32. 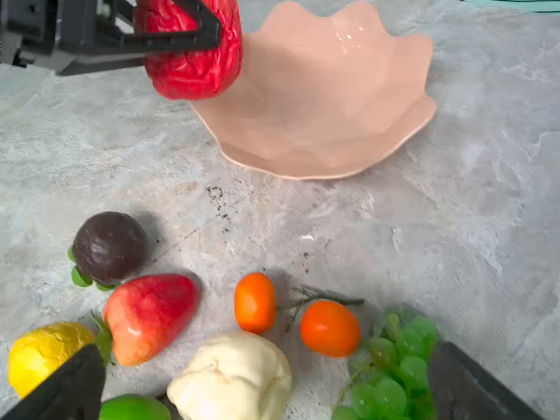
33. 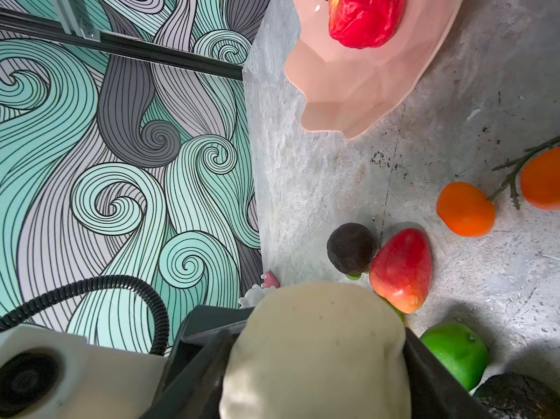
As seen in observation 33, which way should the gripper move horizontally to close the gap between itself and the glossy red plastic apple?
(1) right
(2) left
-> (1) right
